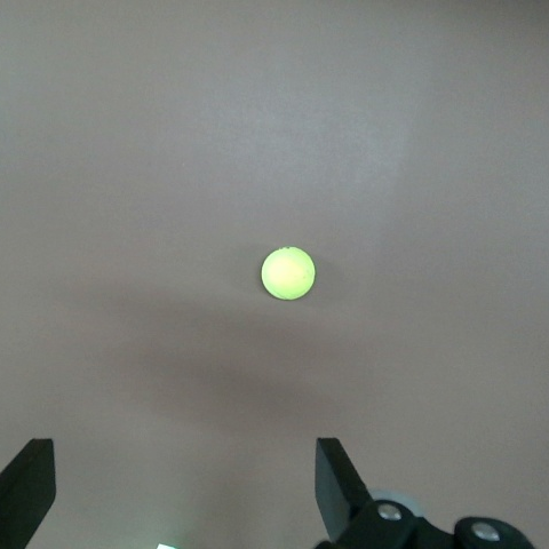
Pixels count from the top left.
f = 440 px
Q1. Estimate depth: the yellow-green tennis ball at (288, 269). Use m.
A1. I'd say 0.537 m.

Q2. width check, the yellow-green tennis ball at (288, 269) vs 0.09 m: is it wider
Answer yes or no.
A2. No.

